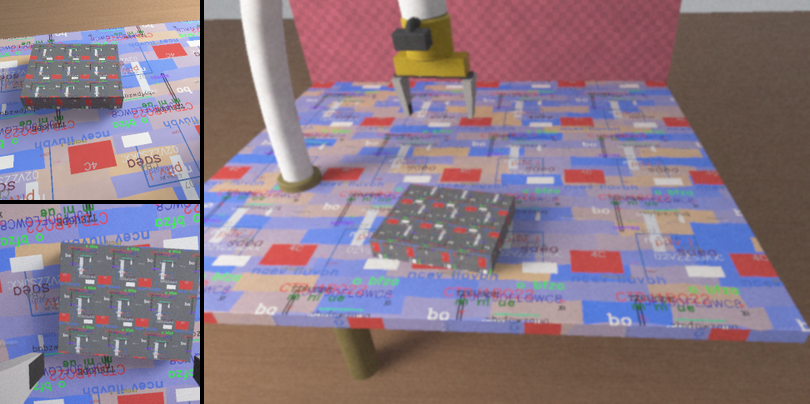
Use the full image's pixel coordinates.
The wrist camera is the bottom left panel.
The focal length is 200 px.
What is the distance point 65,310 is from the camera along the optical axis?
12.68 inches

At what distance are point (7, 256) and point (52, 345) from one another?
17.8 centimetres

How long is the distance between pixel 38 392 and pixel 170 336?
27.2cm

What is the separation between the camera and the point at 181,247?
0.324 meters

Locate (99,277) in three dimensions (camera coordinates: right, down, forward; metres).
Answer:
(0.000, -0.041, 0.308)

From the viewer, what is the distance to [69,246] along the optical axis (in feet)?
1.015

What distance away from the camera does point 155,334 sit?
30.6cm

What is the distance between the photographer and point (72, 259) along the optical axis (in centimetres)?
31.1

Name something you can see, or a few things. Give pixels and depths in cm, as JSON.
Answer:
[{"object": "box", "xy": [128, 300], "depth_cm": 30.6}]

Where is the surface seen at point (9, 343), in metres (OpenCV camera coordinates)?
(-0.167, 0.073, 0.388)

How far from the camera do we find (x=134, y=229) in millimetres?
332

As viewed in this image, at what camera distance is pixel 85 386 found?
377 mm

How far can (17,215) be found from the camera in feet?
1.174
